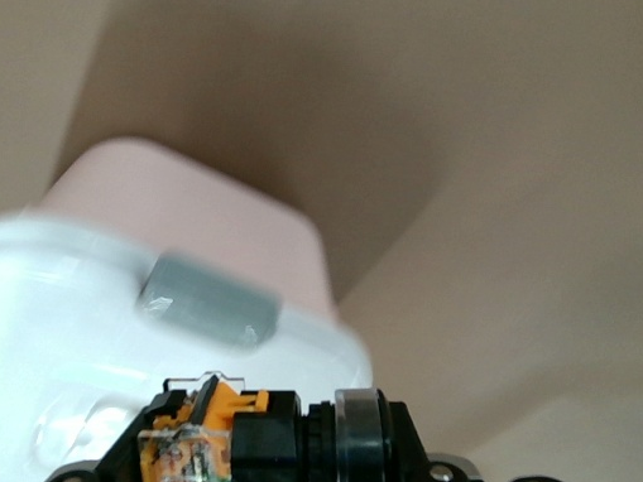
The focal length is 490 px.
Of pixel (x=249, y=478) and pixel (x=115, y=234), the more distant from the viewpoint is pixel (x=115, y=234).
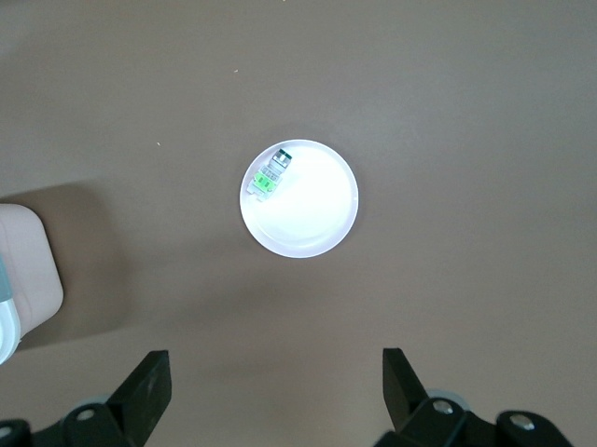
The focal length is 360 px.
Of pixel (x=406, y=374) and pixel (x=565, y=358), the more distant from the viewpoint is pixel (x=565, y=358).
